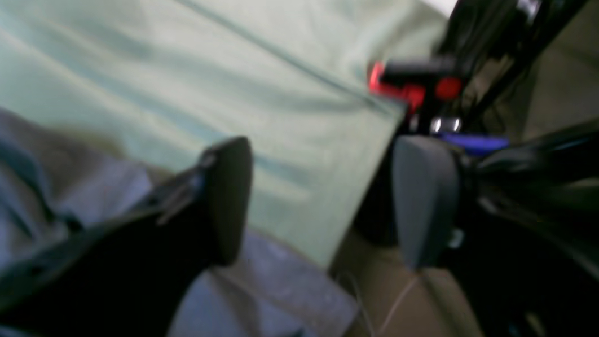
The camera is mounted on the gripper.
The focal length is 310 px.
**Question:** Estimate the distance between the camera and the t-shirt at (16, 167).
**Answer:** Approx. 24.9 centimeters.

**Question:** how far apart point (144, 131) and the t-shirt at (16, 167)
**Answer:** Approx. 9.2 centimeters.

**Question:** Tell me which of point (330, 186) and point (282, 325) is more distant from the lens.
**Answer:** Point (330, 186).

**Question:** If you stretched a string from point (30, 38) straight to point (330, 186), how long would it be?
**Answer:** Approx. 34.1 centimeters.

